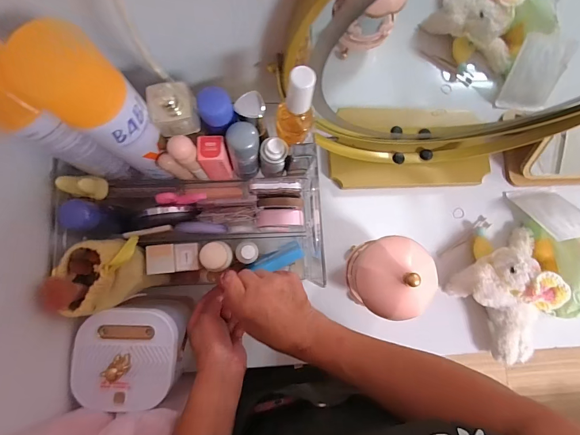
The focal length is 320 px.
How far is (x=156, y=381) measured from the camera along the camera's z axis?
38.8cm

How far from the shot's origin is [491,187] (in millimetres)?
607

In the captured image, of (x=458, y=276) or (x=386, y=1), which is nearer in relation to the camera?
(x=386, y=1)

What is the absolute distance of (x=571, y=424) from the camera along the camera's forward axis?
0.884 ft

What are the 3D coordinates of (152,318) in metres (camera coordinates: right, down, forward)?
(-0.169, 0.125, 0.400)

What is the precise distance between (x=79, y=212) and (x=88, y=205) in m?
0.013

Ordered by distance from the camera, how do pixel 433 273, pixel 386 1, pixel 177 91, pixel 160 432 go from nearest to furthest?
pixel 177 91, pixel 160 432, pixel 433 273, pixel 386 1

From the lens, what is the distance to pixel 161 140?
344mm

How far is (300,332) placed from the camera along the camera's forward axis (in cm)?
38.2

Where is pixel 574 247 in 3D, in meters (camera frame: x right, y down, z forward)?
(0.475, 0.049, 0.541)

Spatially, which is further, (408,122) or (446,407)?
(408,122)

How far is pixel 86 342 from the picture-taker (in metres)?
0.393

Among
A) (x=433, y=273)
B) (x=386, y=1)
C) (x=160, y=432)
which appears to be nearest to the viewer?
(x=160, y=432)

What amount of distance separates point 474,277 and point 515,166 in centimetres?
22.4

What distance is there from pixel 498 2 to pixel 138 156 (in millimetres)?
660

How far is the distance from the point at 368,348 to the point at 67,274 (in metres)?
0.348

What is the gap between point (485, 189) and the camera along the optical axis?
0.605 metres

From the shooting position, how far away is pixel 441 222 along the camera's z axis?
1.972 ft

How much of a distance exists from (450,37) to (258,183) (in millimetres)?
505

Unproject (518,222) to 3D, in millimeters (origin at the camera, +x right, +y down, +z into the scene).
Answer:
(419, 10, 596)

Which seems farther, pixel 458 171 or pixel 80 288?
pixel 458 171

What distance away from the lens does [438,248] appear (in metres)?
0.597

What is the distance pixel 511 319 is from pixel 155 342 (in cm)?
53.7
